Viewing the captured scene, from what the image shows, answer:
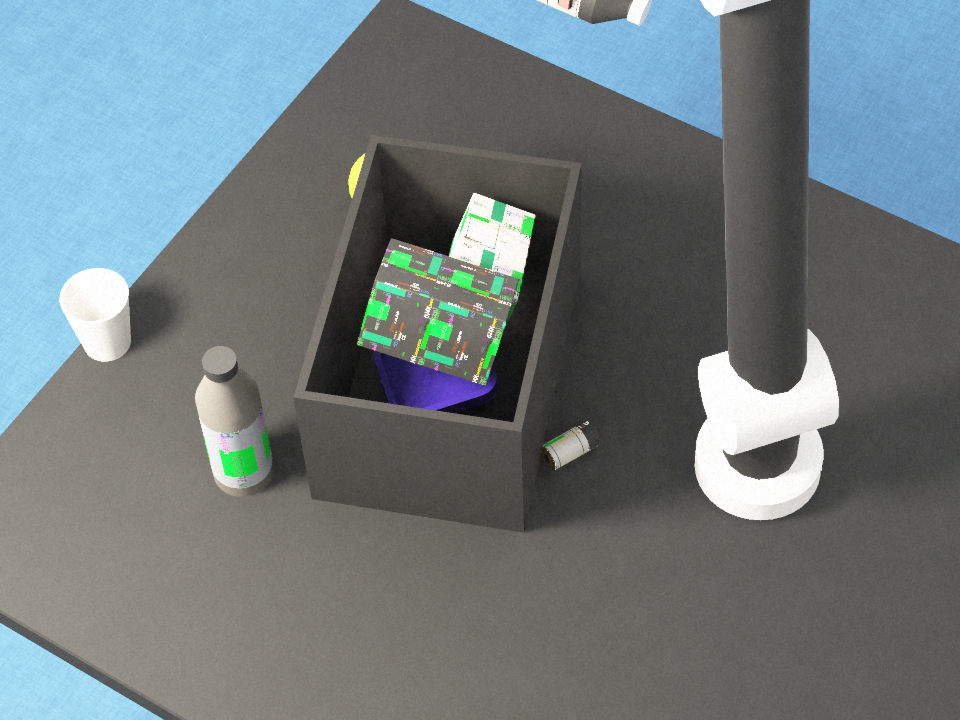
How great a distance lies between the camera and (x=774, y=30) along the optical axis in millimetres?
1652

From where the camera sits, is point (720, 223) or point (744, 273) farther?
point (720, 223)

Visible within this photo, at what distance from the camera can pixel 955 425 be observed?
2.09m

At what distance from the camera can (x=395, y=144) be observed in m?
2.08

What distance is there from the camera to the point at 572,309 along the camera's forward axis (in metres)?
2.18

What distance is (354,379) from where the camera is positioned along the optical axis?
83.98 inches

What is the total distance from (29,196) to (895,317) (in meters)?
1.48

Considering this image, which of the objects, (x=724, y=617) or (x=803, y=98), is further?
(x=724, y=617)

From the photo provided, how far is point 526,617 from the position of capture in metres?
1.99

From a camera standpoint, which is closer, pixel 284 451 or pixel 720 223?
pixel 284 451

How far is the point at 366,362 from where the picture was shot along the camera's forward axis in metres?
2.14

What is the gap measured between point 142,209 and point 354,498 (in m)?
1.23

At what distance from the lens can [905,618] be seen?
77.71 inches

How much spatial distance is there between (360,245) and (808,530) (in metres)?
0.49

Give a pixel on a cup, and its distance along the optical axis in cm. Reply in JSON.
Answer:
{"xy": [98, 312], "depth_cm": 216.5}

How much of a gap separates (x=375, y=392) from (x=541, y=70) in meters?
0.44

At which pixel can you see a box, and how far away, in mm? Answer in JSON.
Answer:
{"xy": [437, 311], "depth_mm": 1944}

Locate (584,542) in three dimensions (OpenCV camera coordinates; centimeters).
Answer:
(9.5, 16.6, 202.7)

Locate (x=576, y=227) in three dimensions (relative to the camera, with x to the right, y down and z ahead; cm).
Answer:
(9.1, -12.5, 210.0)
